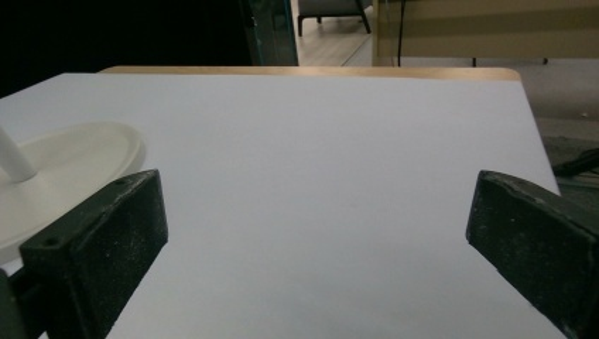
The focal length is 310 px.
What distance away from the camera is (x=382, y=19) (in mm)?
1380

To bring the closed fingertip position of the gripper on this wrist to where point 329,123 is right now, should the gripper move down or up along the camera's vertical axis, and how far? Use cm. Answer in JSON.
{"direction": "up", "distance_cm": 5.2}

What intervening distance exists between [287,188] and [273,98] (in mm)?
178

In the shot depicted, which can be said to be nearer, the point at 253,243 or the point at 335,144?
the point at 253,243

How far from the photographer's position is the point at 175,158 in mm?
295

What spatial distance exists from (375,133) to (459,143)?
0.070m

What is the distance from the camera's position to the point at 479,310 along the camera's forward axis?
14.3cm

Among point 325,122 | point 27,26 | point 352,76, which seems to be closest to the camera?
point 325,122

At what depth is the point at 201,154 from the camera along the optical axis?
29.5 cm

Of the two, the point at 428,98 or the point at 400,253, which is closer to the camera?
the point at 400,253

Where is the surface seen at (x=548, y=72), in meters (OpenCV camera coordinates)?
(1.562, -0.603, 1.904)

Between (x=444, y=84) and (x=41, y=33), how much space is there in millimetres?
1331

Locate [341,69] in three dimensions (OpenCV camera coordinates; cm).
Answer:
(6.6, -15.6, 48.2)

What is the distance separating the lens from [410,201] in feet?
0.676

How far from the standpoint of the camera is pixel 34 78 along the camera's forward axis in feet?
3.445

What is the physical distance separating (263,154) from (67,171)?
184mm

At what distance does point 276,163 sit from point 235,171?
0.117 ft

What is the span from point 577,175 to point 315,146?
137.7 cm

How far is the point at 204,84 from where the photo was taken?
0.460 meters

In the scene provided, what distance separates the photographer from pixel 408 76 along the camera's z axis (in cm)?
40.7

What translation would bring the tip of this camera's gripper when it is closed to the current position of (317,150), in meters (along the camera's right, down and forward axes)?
(0.007, -0.023, 0.158)

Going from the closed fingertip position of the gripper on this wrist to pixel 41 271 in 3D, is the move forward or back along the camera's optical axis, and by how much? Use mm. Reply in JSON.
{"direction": "back", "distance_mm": 56}

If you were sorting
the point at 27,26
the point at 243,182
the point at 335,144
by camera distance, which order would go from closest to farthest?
the point at 243,182, the point at 335,144, the point at 27,26

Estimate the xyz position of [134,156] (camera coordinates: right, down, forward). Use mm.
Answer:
(-155, -12, 289)

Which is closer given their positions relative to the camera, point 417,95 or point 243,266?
point 243,266

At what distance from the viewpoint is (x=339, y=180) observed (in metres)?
0.233

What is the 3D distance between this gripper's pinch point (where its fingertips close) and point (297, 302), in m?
0.080
